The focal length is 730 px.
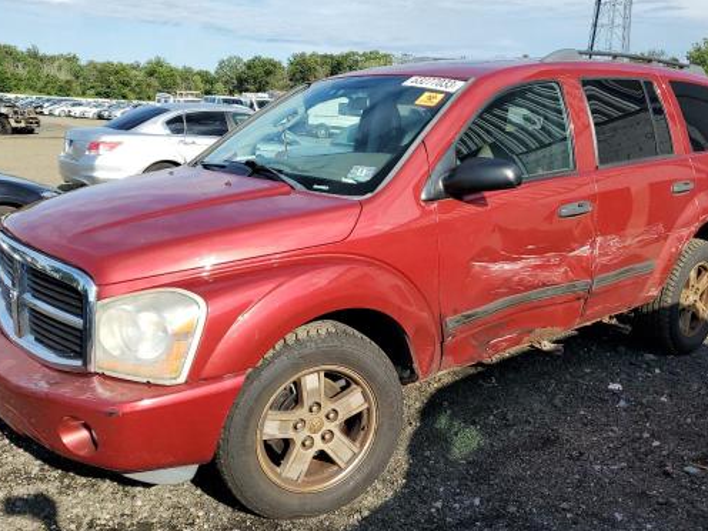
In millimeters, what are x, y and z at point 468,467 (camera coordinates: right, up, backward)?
(564, -992, -3537)

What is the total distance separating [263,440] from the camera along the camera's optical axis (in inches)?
115

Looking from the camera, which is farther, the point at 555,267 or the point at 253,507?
the point at 555,267

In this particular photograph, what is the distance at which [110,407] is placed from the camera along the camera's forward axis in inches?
98.8

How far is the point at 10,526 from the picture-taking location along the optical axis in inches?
116

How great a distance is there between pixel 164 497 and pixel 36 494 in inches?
22.2

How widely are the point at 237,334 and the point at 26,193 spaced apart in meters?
5.24

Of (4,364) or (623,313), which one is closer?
(4,364)

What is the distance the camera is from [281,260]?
2.87 metres

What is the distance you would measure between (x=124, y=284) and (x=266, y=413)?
753 millimetres

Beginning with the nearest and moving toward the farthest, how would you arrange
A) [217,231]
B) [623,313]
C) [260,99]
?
[217,231] < [623,313] < [260,99]

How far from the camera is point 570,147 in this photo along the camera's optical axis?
3.98 m

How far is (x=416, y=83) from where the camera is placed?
382cm

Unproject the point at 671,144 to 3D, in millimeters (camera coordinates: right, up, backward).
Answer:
(2015, 764, -4656)

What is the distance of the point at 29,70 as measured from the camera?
76.6 meters

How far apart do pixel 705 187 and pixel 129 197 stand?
3.68m

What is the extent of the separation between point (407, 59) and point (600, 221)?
5.47ft

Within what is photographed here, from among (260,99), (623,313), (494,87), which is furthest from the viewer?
(260,99)

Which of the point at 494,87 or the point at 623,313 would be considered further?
the point at 623,313

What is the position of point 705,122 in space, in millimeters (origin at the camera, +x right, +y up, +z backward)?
(2412, 982, -5039)

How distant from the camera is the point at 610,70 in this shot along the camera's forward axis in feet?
14.5

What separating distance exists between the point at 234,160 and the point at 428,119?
42.8 inches

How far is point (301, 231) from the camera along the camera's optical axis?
293 cm
